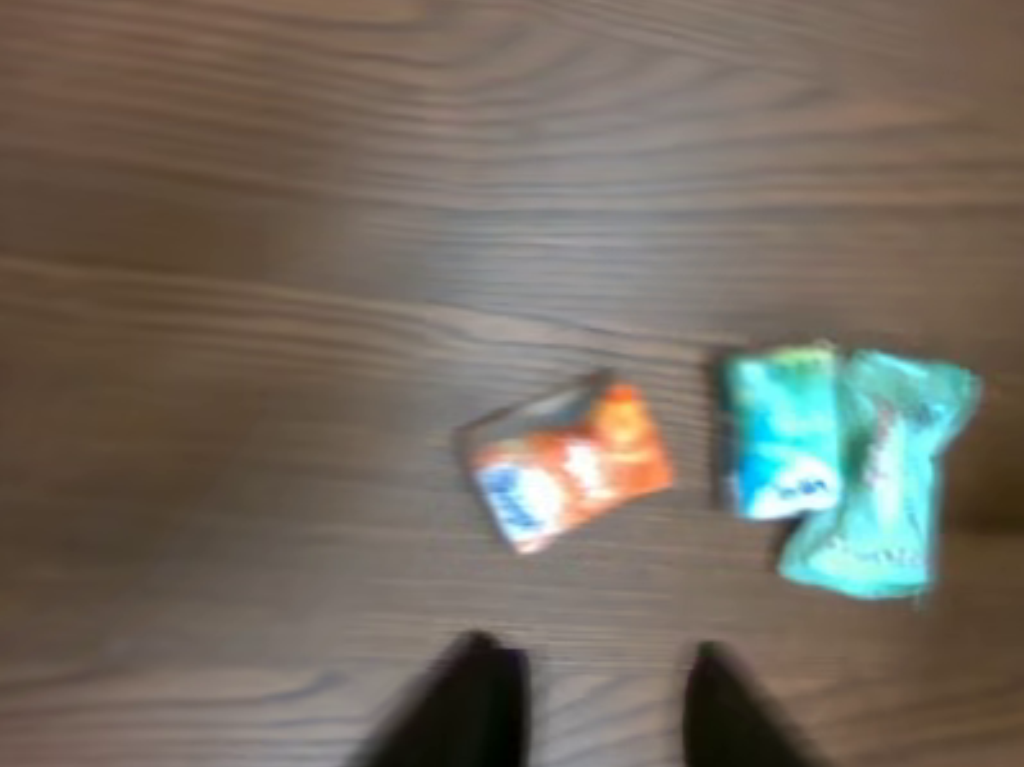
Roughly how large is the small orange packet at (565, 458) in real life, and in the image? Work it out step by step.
Real span ≈ 7.7 cm
Edges: (482, 499), (650, 417)
Apparent span = √((650 − 482)² + (499 − 417)²) = 187 px
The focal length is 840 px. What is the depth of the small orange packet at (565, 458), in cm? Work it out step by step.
Depth = focal length × real span / apparent span = 840 × 7.7 / 187 = 34.6 cm
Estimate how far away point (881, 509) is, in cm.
37.2
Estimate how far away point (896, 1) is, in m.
0.386
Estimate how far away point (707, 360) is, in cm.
38.3
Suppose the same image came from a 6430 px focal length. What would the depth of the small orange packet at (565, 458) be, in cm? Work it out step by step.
Depth = focal length × real span / apparent span = 6430 × 7.7 / 187 = 264.8 cm
